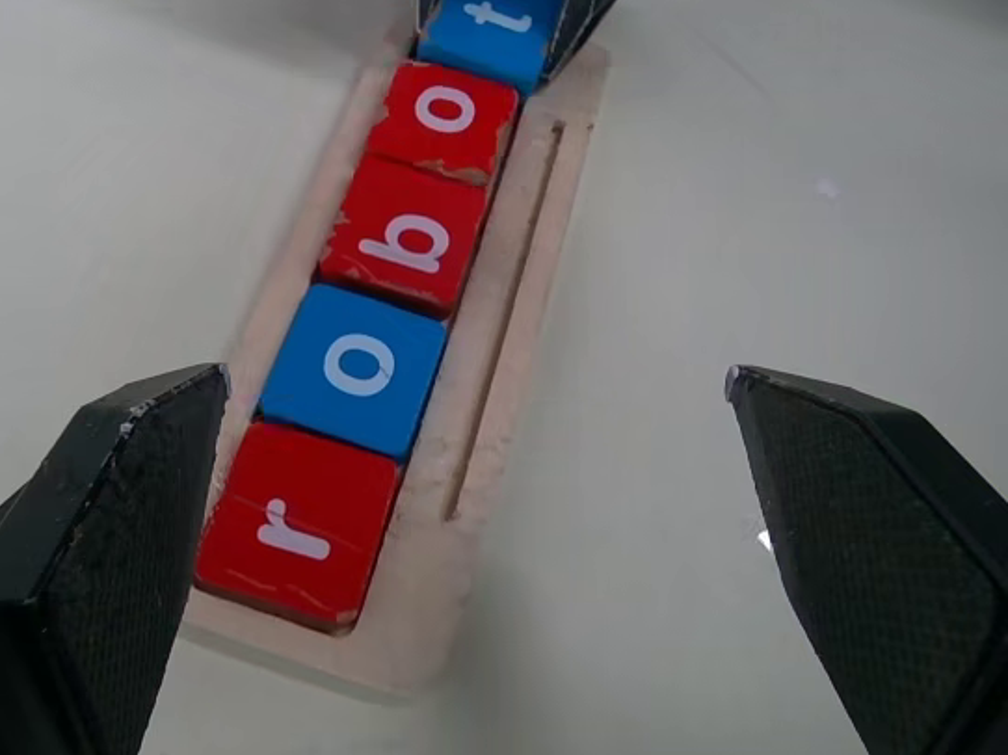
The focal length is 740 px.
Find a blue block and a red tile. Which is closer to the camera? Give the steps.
Blue block: at (352, 372), depth ≈ 14.6 cm
Red tile: at (447, 119), depth ≈ 17.3 cm
Compare the depths: 14.6 < 17.3
Closer: blue block
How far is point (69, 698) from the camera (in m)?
0.061
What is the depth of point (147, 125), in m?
0.184
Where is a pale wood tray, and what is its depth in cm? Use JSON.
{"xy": [398, 646], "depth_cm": 12.9}
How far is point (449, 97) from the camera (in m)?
0.176
